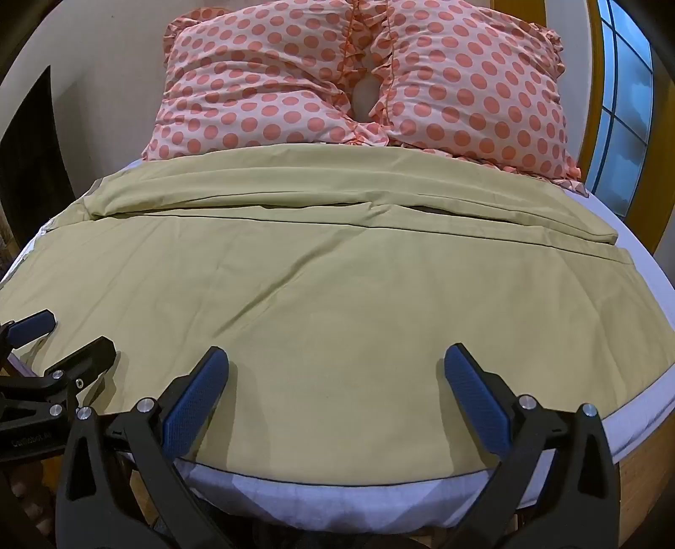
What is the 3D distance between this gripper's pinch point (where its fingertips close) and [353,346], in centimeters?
1.3

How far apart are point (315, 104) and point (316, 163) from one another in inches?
8.57

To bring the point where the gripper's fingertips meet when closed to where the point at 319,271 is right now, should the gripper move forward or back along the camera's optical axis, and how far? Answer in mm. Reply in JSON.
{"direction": "forward", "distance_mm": 29}

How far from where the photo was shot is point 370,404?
97 mm

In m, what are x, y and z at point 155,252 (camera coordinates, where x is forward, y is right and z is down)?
(0.177, -0.152, -0.019)

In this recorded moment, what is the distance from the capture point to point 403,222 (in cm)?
19.7

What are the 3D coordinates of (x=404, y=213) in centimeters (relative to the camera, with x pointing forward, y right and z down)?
(20.4, 5.6, -5.1)

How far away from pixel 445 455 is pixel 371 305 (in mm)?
86

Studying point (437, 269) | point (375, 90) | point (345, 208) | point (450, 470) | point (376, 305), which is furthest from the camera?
point (375, 90)

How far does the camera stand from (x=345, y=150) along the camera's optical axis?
0.900ft

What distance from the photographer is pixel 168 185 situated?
0.242 metres

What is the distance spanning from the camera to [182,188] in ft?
0.782

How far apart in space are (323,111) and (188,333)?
0.413m

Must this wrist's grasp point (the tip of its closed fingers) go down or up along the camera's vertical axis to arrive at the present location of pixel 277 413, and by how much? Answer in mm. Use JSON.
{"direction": "down", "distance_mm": 20}

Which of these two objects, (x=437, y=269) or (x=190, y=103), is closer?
(x=437, y=269)

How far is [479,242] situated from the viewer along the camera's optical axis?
181 millimetres

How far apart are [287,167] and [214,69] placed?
0.361 m

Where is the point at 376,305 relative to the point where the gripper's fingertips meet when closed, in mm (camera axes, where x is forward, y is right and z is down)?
(8, 20, -20)

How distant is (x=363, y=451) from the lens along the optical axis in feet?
0.268

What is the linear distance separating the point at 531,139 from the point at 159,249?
0.531 metres

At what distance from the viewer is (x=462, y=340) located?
118mm

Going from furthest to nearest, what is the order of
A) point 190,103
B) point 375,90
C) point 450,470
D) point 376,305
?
point 375,90
point 190,103
point 376,305
point 450,470

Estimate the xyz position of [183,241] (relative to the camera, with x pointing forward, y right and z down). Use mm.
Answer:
(187, -126, -28)

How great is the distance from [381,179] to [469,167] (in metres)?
0.136

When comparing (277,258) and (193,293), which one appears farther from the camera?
(277,258)

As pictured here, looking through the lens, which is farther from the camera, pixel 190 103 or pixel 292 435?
pixel 190 103

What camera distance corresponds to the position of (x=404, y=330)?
12.5 cm
